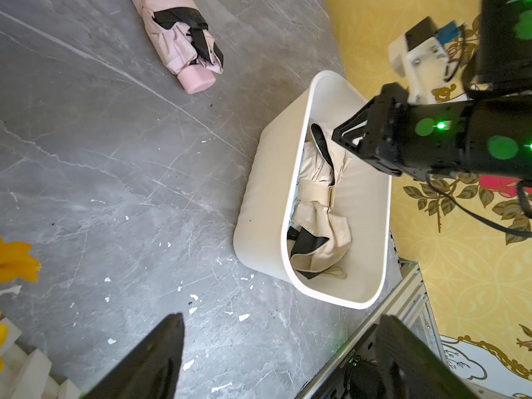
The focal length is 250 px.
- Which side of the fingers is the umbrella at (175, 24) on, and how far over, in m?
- Left 0.117 metres.
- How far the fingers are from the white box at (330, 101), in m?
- 0.309 metres.
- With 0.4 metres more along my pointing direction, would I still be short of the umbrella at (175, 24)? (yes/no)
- No.
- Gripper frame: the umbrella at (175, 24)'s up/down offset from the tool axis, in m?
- Up 0.118 metres.
